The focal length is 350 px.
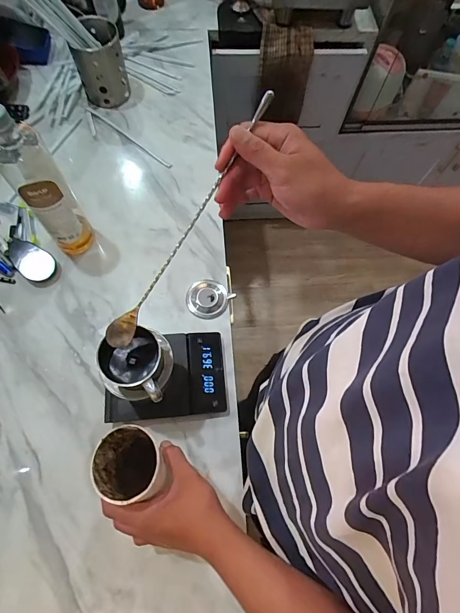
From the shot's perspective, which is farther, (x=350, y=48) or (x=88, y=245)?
(x=350, y=48)

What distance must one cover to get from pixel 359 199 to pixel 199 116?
0.583 metres

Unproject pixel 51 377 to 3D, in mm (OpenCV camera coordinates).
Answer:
(-286, 114, 560)

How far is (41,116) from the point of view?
0.755 metres

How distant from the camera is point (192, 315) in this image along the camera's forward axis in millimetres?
612

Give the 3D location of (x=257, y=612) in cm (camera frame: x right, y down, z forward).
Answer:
(2.5, 28.0, 32.0)

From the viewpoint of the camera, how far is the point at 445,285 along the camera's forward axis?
0.736 ft

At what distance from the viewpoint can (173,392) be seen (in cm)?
53.9

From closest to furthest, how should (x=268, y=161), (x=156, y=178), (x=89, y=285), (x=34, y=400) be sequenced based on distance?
(x=268, y=161) → (x=34, y=400) → (x=89, y=285) → (x=156, y=178)

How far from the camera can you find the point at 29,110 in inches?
30.30

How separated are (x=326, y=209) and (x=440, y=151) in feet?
4.335

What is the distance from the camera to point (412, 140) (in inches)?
50.54

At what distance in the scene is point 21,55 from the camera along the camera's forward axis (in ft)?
2.625

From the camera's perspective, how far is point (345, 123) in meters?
1.191

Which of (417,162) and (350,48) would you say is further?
(417,162)

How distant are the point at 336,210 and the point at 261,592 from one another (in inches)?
14.40

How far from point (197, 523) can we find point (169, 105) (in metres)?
0.815

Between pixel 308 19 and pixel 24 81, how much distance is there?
0.709 meters

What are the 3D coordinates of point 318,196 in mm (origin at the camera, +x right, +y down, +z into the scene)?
(81, -100, 318)

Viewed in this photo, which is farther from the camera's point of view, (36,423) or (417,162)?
(417,162)

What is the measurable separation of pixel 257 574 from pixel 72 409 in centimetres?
35.0

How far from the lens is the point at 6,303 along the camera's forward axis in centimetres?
60.3

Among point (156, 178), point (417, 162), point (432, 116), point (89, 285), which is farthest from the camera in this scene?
point (417, 162)
